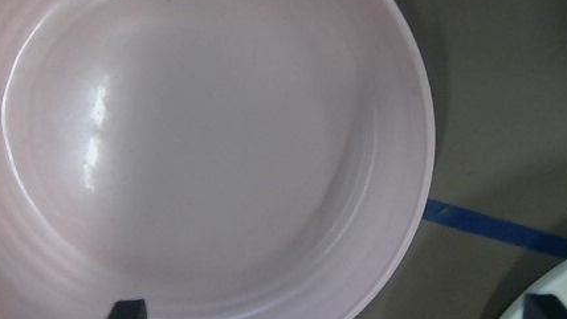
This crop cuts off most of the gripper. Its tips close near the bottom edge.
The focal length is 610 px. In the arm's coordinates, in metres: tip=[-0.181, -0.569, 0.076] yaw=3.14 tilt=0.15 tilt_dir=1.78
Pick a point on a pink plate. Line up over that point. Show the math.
Pink plate: pixel (163, 102)
Spot straight below the gripper: (307, 181)
Gap right in the image ≈ -0.055 m
Gap up in the image ≈ 0.033 m
Image right, in the arm's axes = (cos(yaw), sin(yaw)) = (cos(3.14), sin(3.14)) = (-1.000, 0.002)
Image up, in the arm's axes = (-sin(yaw), cos(yaw)) = (-0.002, -1.000)
Move = gap right × image right + gap up × image up = -0.055 × (-1.000, 0.002) + 0.033 × (-0.002, -1.000) = (0.055, -0.033) m
Target = tip + move = (-0.181, -0.569) + (0.055, -0.033) = (-0.126, -0.602) m
Length of the move = √(0.055² + (-0.033)²) = 0.064 m
Already lined up (within 0.02 m)? 0.064 ≥ 0.02, so no
